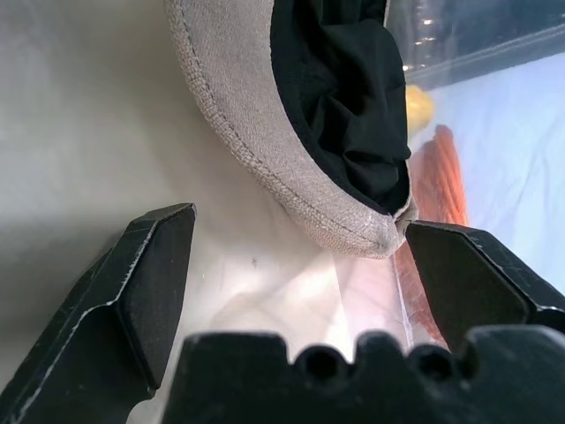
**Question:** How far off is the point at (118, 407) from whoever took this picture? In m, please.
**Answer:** 0.063 metres

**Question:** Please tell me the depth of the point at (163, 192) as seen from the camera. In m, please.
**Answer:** 0.105 metres

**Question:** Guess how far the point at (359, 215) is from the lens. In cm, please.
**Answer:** 11.8 centimetres

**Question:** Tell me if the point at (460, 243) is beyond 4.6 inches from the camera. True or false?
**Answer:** False

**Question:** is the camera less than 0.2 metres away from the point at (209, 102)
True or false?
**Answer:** True

